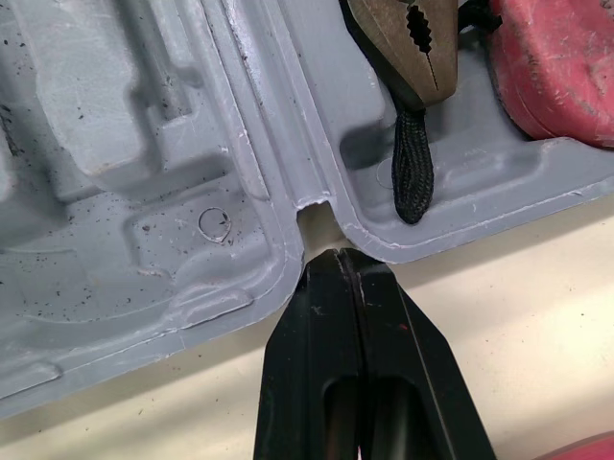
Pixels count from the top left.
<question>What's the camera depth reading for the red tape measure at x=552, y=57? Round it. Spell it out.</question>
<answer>eight centimetres</answer>
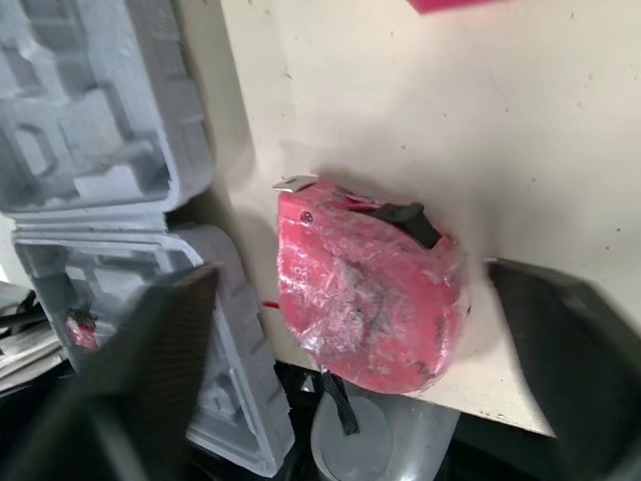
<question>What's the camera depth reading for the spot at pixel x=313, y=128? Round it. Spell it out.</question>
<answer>twelve centimetres</answer>
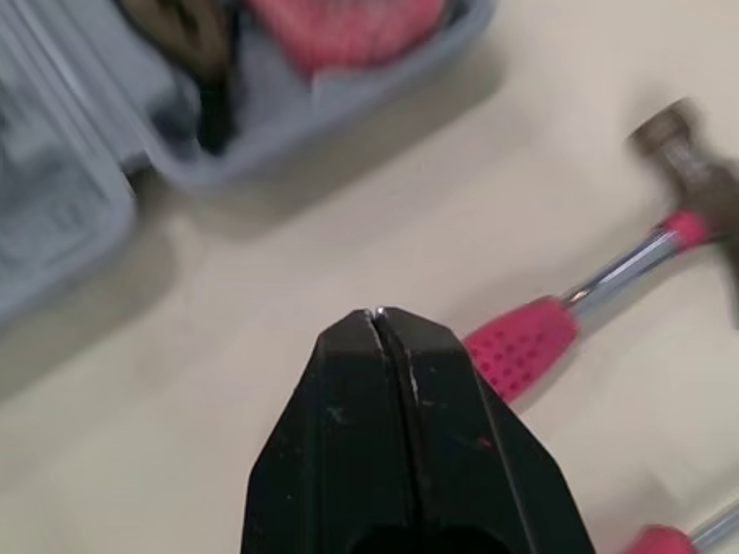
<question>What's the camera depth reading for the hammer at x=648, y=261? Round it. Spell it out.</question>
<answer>twenty centimetres</answer>
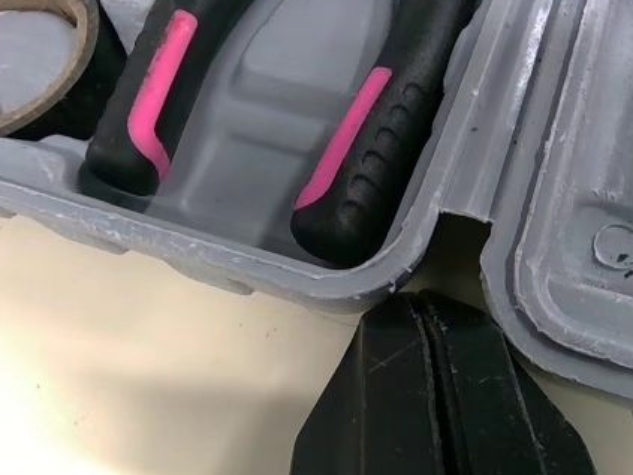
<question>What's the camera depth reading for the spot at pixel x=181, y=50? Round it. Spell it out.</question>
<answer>eleven centimetres</answer>
